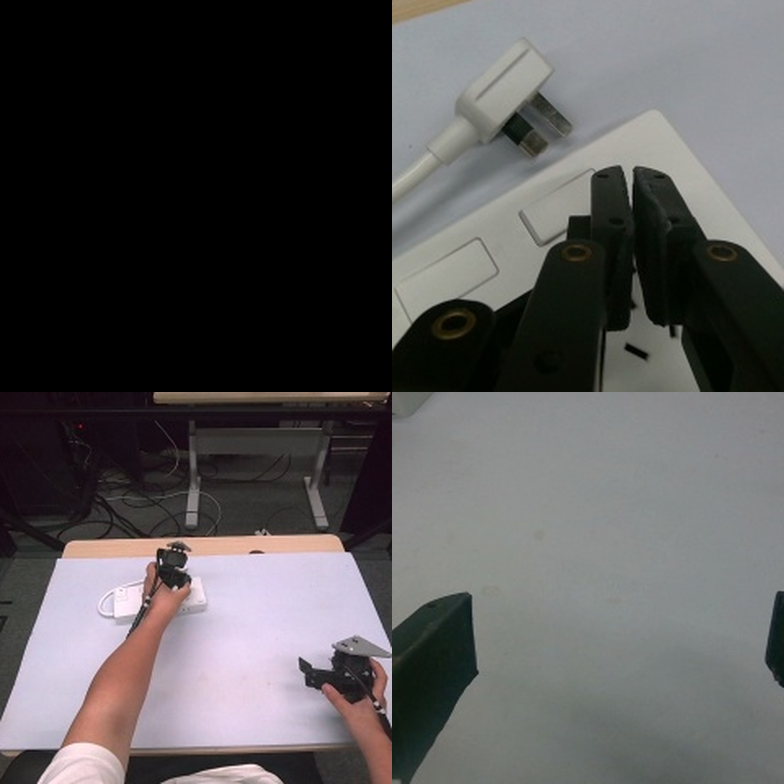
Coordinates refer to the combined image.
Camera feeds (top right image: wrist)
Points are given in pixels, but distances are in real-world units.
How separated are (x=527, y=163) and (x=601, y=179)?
6.3cm

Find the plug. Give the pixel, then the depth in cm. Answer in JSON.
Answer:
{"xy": [501, 86], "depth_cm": 12.6}

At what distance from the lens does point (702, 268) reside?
0.223ft

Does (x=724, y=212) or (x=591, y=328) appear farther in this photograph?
(x=724, y=212)

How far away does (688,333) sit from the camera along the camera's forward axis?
0.08 metres

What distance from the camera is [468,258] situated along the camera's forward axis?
0.12 m

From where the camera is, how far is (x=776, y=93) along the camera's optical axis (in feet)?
0.54

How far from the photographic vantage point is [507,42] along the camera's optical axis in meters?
0.17

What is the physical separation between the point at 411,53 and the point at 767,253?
0.17 meters

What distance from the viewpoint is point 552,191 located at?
0.12m

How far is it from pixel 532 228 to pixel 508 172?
0.04 metres

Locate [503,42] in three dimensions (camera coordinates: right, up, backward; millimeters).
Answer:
(-39, 72, -173)

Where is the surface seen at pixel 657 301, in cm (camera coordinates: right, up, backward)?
(1.6, -2.4, -8.2)

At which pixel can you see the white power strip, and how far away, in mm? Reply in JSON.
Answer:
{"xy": [500, 280], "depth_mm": 115}

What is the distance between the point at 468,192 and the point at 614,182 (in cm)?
7.7

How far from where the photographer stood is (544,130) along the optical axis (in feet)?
0.52

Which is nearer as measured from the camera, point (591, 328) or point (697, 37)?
point (591, 328)

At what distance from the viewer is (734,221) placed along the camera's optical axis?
4.77 inches

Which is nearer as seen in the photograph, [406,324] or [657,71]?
[406,324]
